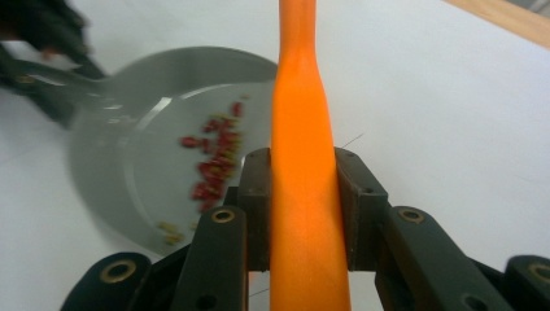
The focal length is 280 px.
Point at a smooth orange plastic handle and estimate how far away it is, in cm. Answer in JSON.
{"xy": [308, 266], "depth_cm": 7.5}
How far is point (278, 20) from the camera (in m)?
0.318
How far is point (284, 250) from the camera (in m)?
0.078
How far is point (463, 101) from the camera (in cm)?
24.9
